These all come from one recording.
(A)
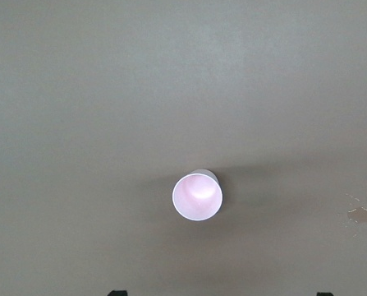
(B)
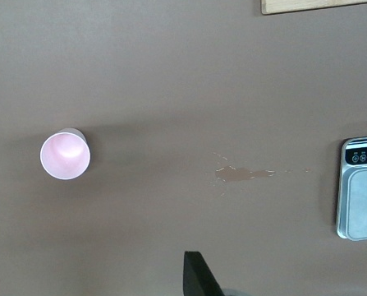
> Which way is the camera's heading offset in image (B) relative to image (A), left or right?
right
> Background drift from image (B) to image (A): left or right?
right
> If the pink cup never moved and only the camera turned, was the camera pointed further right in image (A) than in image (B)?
no
